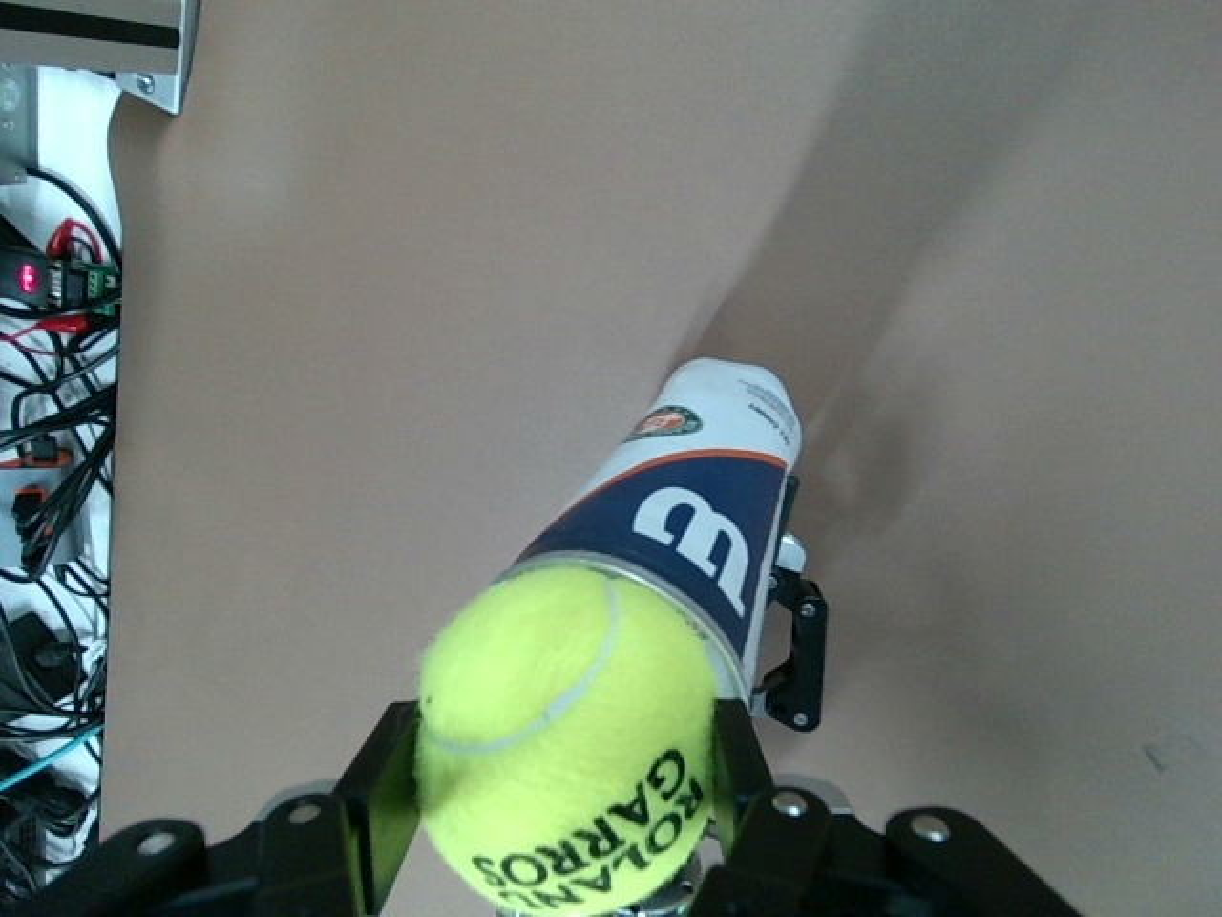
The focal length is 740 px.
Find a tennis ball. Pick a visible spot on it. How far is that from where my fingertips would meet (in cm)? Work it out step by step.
Where the fingertips would meet: at (566, 730), depth ≈ 16.4 cm
Tennis ball: at (566, 746), depth ≈ 12.6 cm
Forward = object depth - fingertip depth = 12.6 - 16.4 = -3.8 cm
Right of the fingertips ≈ 0.2 cm
Down from the fingertips ≈ -1.1 cm
Distance = √(forward² + right² + down²) = √((-3.8)² + 0.2² + (-1.1)²) = 4.0 cm
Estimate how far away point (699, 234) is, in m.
0.360
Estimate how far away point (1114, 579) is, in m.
0.369
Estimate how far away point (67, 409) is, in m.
0.521
